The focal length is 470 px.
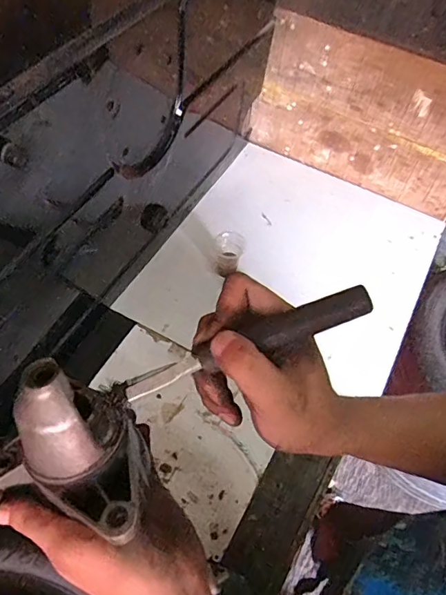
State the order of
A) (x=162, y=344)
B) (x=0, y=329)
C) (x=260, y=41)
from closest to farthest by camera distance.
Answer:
(x=0, y=329), (x=162, y=344), (x=260, y=41)

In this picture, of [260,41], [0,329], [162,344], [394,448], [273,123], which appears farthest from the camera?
[273,123]

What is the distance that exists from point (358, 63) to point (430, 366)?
70.5 centimetres

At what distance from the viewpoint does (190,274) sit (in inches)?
40.51

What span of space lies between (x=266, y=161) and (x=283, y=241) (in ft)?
0.813

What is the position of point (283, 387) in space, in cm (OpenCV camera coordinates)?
(3.4, 5.1, 26.7)

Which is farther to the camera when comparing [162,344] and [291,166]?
[291,166]

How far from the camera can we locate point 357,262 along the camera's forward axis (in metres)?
1.136

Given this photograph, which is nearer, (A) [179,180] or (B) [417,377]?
(A) [179,180]

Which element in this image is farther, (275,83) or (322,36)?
(275,83)

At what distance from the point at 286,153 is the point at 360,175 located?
0.663 ft

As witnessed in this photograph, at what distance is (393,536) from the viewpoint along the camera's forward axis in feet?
1.247

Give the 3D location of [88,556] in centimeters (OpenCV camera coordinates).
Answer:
(-7.8, 15.0, 27.1)

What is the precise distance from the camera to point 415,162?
42.64 inches

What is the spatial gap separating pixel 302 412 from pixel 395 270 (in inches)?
36.60

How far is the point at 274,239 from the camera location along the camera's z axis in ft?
3.713

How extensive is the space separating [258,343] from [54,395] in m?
0.116

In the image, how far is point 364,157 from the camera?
1139 mm

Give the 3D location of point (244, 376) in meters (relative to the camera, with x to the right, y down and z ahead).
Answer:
(0.012, 0.044, 0.260)

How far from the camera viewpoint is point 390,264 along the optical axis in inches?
44.37

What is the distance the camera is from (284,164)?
122.4 centimetres

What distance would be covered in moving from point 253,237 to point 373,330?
0.352m

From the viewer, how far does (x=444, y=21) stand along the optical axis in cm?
88.5
